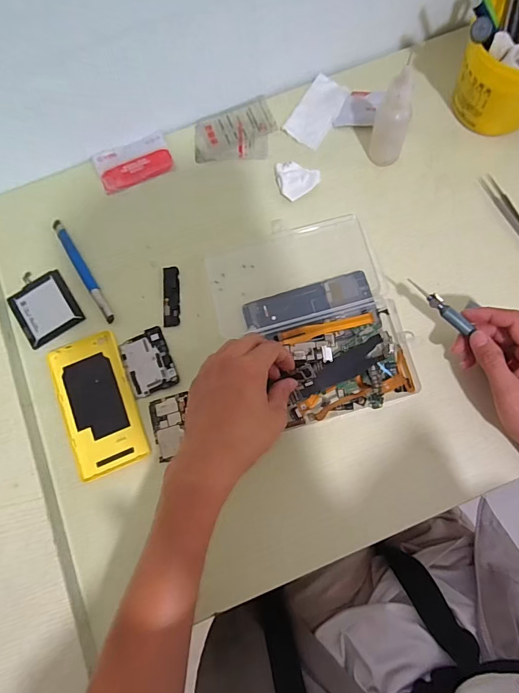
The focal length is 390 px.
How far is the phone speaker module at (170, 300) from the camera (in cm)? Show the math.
Opposite edges: (170, 266), (172, 327)
Physical span ~ 6.5 cm
Span in the image = sqrt((172 - 170)**2 + (327 - 266)**2) = 61 px
Distance from the camera = focal length * physical span / span in the image = 390 * 6.5 / 61 = 41.6 cm
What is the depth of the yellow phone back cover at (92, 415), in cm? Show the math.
Opposite edges: (77, 341), (116, 469)
Physical span ~ 13.7 cm
Span in the image = sqrt((116 - 77)**2 + (469 - 341)**2) = 134 px
Distance from the camera = focal length * physical span / span in the image = 390 * 13.7 / 134 = 39.9 cm
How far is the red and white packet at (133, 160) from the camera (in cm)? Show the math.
Opposite edges: (99, 176), (169, 150)
Physical span ~ 8.8 cm
Span in the image = sqrt((169 - 99)**2 + (176 - 150)**2) = 75 px
Distance from the camera = focal length * physical span / span in the image = 390 * 8.8 / 75 = 45.8 cm
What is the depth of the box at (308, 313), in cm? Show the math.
Opposite edges: (275, 232), (345, 414)
Physical span ~ 20.0 cm
Span in the image = sqrt((345 - 275)**2 + (414 - 232)**2) = 195 px
Distance from the camera = focal length * physical span / span in the image = 390 * 20.0 / 195 = 40.0 cm
